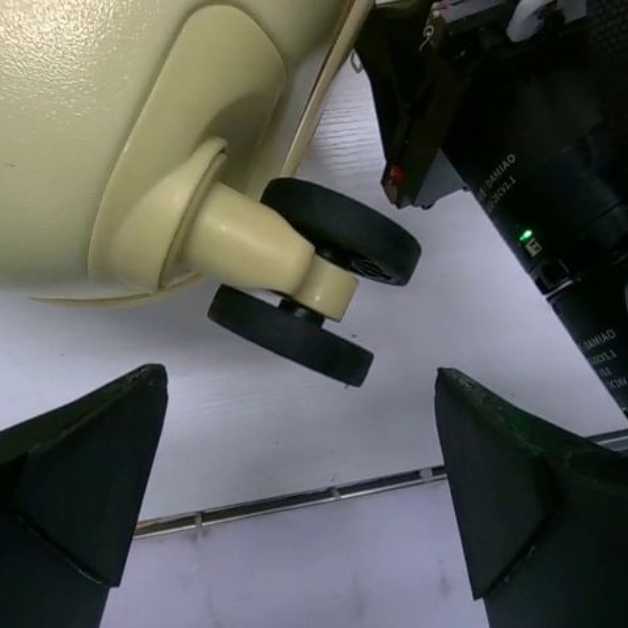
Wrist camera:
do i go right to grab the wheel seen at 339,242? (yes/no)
yes

